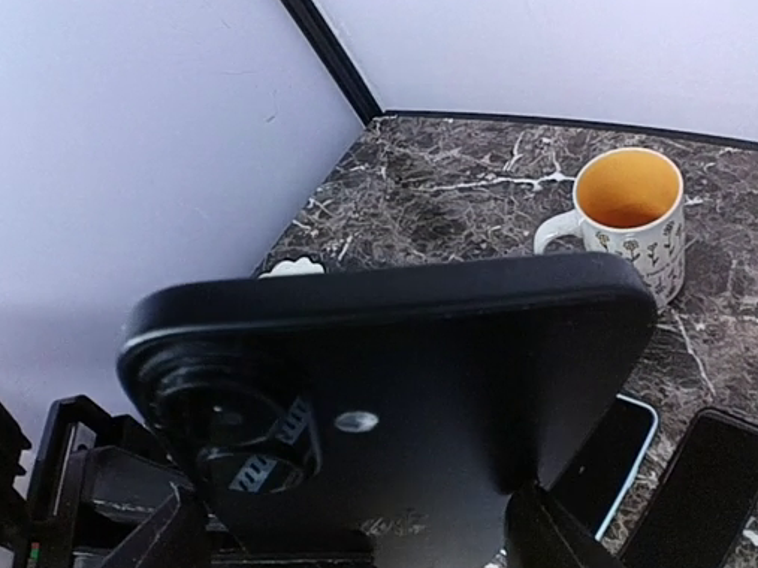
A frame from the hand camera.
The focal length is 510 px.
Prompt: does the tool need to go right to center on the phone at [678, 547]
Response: yes

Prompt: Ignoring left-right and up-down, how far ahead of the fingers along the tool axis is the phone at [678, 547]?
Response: 3.7 in.

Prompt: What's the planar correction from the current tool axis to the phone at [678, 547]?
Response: Right by 8.7 in and down by 8.2 in.

